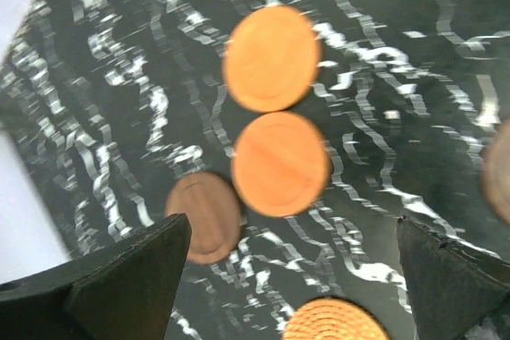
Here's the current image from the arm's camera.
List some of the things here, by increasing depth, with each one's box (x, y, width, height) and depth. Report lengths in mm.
orange round coaster: [232, 112, 98, 105], 307 mm
orange round coaster: [224, 6, 97, 106], 308 mm
brown round coaster: [165, 172, 76, 92], 342 mm

